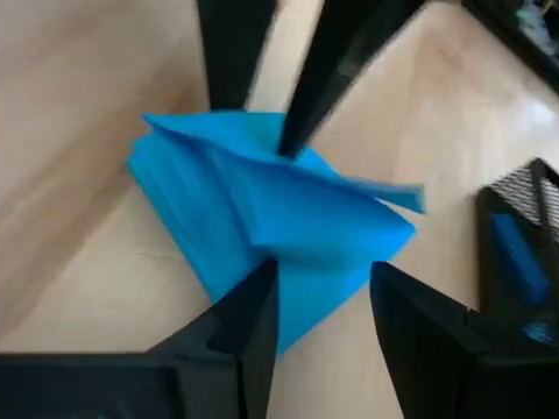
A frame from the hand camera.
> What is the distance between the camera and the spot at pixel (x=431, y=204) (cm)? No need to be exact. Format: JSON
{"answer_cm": 20}
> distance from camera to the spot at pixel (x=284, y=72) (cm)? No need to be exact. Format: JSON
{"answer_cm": 19}
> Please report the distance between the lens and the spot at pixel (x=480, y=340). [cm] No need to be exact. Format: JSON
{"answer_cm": 6}
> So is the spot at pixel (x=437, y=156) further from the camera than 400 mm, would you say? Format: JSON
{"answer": false}
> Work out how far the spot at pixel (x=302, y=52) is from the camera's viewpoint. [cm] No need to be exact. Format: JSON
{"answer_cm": 20}
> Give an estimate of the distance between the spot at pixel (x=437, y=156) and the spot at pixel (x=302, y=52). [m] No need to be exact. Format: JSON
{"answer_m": 0.10}
